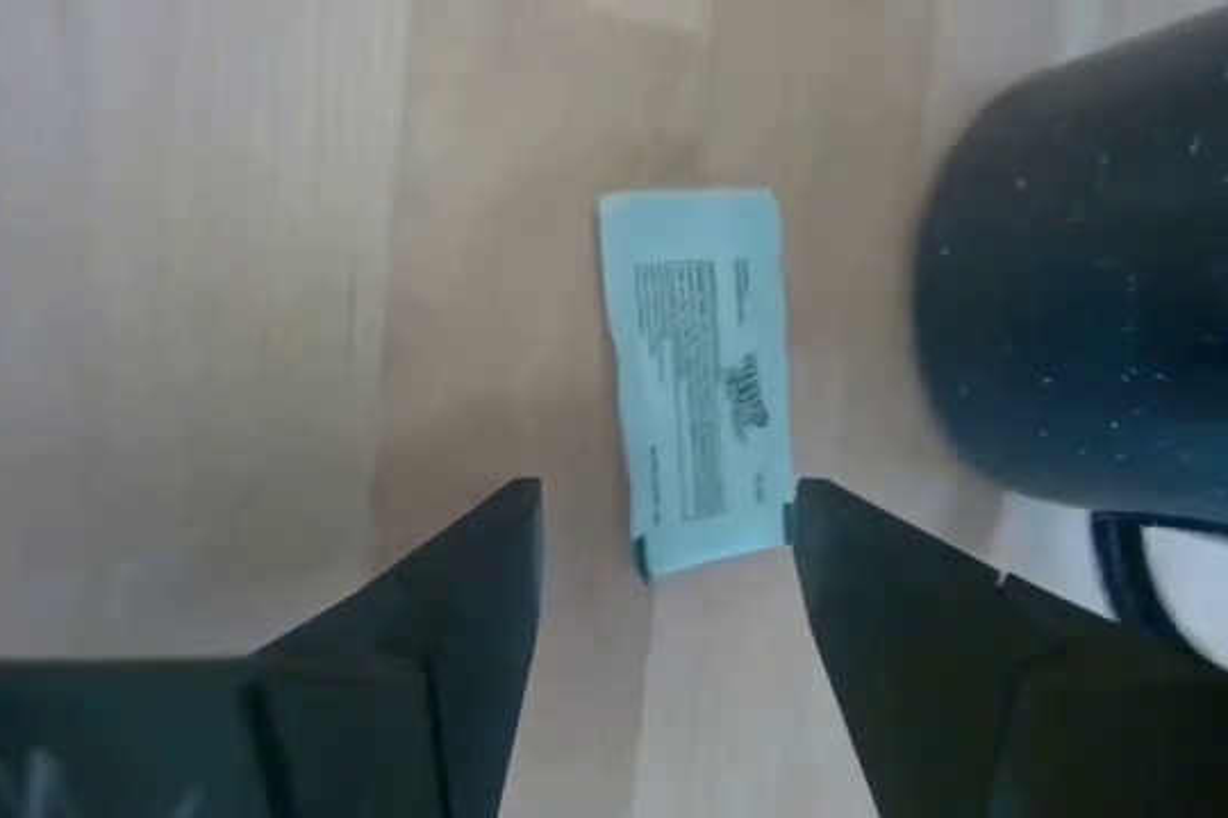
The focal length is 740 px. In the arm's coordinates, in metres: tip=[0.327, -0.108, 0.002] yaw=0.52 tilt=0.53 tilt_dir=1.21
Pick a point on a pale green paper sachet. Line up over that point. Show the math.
Pale green paper sachet: pixel (701, 401)
Where the gripper would land: (620, 517)
Error right in the image ≈ 0.015 m
Error up in the image ≈ 0.019 m
Image right, in the arm's axes = (cos(yaw), sin(yaw)) = (cos(0.52), sin(0.52)) = (0.868, 0.497)
Image up, in the arm's axes = (-sin(yaw), cos(yaw)) = (-0.497, 0.868)
Move = error right × image right + error up × image up = 0.015 × (0.868, 0.497) + 0.019 × (-0.497, 0.868) = (0.004, 0.024) m
New position = tip + move = (0.327, -0.108) + (0.004, 0.024) = (0.331, -0.084) m
Distance to move = √(0.004² + 0.024²) = 0.024 m
Lined up already (within 0.02 m)? 0.024 ≥ 0.02, so no
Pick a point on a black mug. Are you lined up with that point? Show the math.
Black mug: pixel (1122, 319)
Where the gripper would land: (620, 517)
Error right in the image ≈ 0.063 m
Error up in the image ≈ 0.032 m
Image right, in the arm's axes = (cos(yaw), sin(yaw)) = (cos(0.52), sin(0.52)) = (0.868, 0.497)
Image up, in the arm's axes = (-sin(yaw), cos(yaw)) = (-0.497, 0.868)
Move = error right × image right + error up × image up = 0.063 × (0.868, 0.497) + 0.032 × (-0.497, 0.868) = (0.039, 0.059) m
New position = tip + move = (0.327, -0.108) + (0.039, 0.059) = (0.366, -0.049) m
Distance to move = √(0.039² + 0.059²) = 0.071 m
Lined up (within 0.02 m)? 0.071 ≥ 0.02, so no
